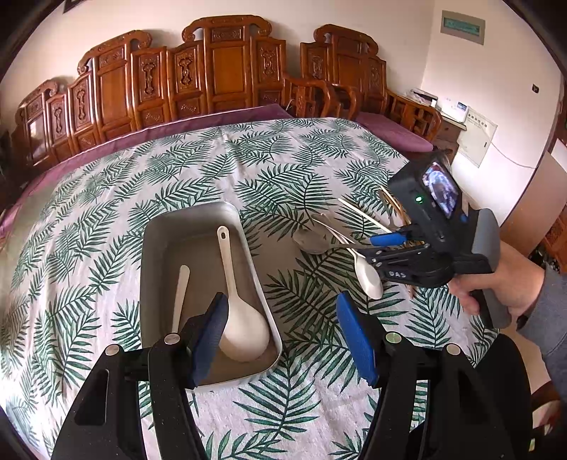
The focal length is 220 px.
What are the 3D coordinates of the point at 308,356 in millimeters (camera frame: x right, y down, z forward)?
(26, 120, 202)

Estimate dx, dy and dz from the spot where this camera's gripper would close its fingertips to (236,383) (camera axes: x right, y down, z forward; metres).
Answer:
(-0.039, 0.087, 0.023)

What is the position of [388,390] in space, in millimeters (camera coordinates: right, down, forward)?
(32, 45, 48)

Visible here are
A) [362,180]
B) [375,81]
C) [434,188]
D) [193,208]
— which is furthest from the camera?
[375,81]

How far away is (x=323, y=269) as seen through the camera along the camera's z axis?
0.277 m

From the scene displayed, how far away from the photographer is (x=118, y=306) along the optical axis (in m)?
0.213

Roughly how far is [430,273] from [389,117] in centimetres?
163.3

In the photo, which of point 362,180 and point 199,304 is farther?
point 362,180

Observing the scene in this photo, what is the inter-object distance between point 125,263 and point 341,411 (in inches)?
13.11

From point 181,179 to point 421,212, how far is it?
0.410 metres

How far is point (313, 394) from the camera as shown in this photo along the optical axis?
0.175 m

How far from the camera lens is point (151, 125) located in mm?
968

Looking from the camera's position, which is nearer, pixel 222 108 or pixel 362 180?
pixel 362 180

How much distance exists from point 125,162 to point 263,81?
0.983 meters

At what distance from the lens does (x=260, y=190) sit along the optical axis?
1.237ft

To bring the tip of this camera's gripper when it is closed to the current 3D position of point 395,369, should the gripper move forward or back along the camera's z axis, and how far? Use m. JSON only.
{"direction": "back", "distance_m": 0.075}

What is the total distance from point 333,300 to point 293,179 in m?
0.253

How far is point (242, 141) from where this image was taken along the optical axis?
1.694ft

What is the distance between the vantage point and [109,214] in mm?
319

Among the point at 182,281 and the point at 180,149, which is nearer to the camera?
the point at 182,281

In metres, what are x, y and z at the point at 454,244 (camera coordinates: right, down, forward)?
(0.140, 0.003, 0.139)

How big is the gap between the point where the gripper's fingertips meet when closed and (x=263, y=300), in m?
0.068

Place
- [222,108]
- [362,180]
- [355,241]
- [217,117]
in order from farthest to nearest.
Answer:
[222,108], [217,117], [362,180], [355,241]

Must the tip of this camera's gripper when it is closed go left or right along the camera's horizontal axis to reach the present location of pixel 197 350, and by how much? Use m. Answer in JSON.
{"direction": "left", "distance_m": 0.032}

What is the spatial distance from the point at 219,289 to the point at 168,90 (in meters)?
1.243

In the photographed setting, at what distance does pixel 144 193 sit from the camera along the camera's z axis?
361 mm

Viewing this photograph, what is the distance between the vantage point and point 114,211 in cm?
32.6
